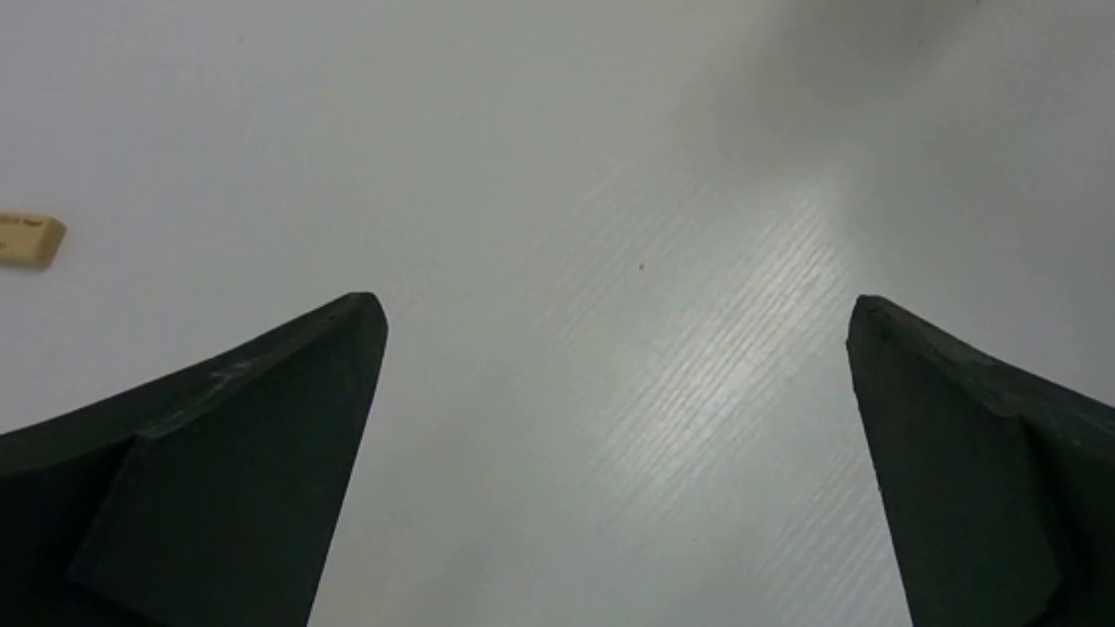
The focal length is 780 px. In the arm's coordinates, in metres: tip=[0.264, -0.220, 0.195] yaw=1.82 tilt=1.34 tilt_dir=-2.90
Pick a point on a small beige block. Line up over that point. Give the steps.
Small beige block: pixel (28, 235)
Spot straight below the gripper: (626, 472)
Error right in the picture: about -0.275 m
Error up in the picture: about 0.102 m
Picture right, in the arm's axes = (cos(yaw), sin(yaw)) = (cos(1.82), sin(1.82)) = (-0.247, 0.969)
Picture up, in the arm's axes = (-sin(yaw), cos(yaw)) = (-0.969, -0.247)
Move = error right * picture right + error up * picture up = -0.275 * (-0.247, 0.969) + 0.102 * (-0.969, -0.247) = (-0.031, -0.292) m
Goal = tip + move = (0.264, -0.220) + (-0.031, -0.292) = (0.233, -0.512) m
Length of the move = sqrt((-0.031)^2 + (-0.292)^2) = 0.294 m
Lined up before the move (within 0.02 m)? 0.294 >= 0.02, so no
